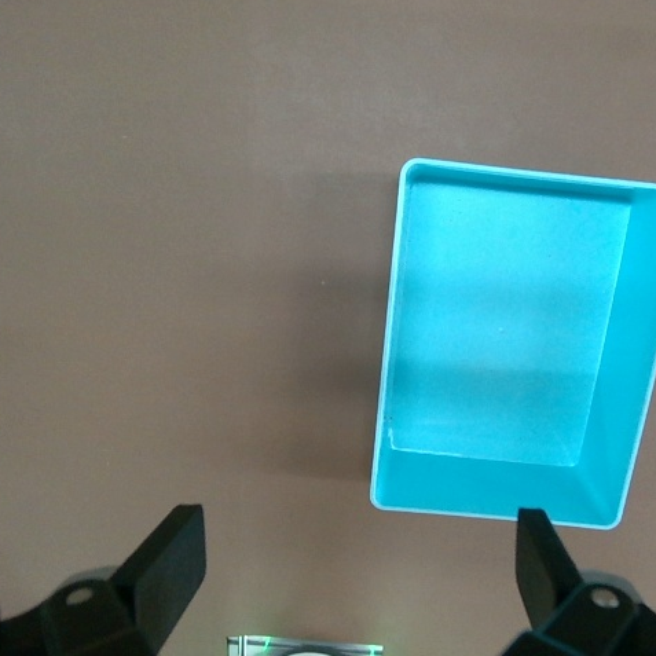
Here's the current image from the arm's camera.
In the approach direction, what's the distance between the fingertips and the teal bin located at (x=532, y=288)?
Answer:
39.2 centimetres.
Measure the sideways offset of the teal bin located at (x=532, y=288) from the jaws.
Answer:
15.1 centimetres to the right.
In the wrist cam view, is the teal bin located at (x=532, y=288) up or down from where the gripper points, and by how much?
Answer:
5.6 centimetres up.
